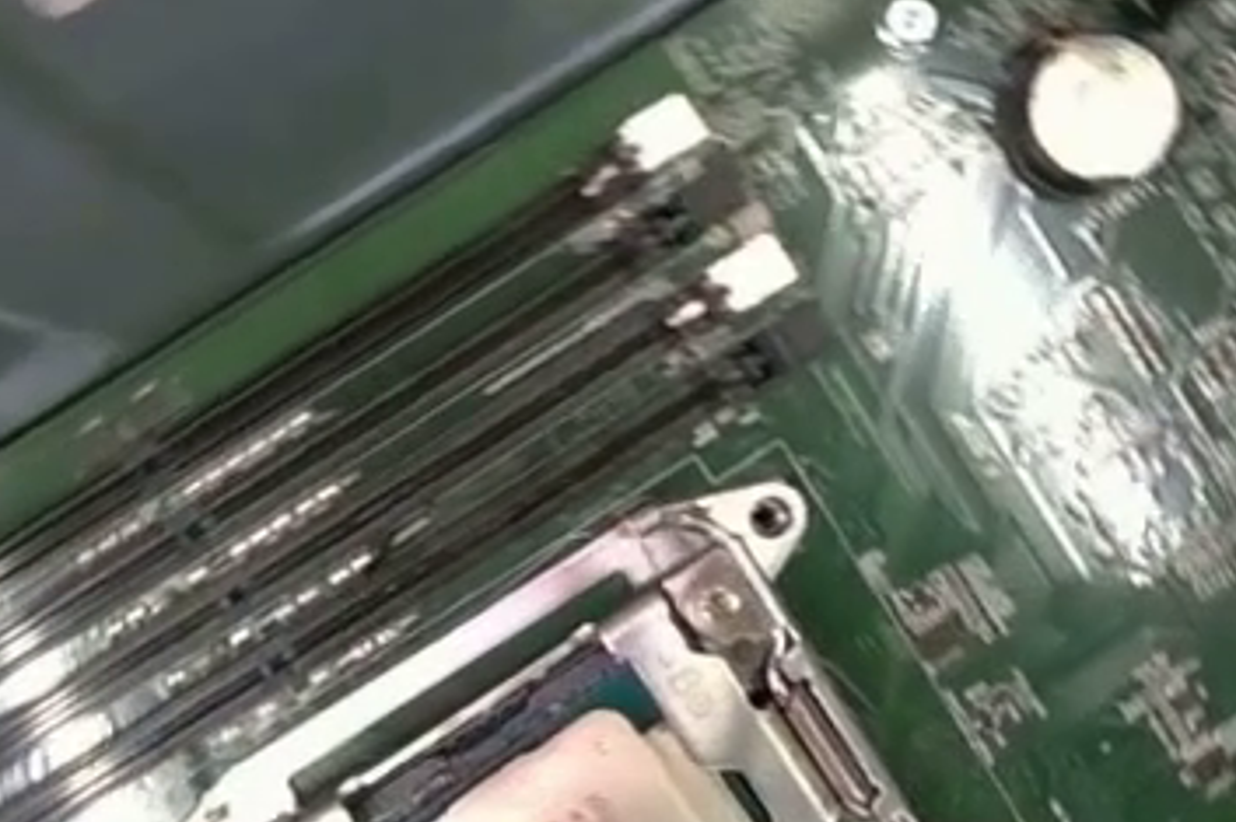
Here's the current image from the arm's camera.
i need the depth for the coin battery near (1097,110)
7.2 inches

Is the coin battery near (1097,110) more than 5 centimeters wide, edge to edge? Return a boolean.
false

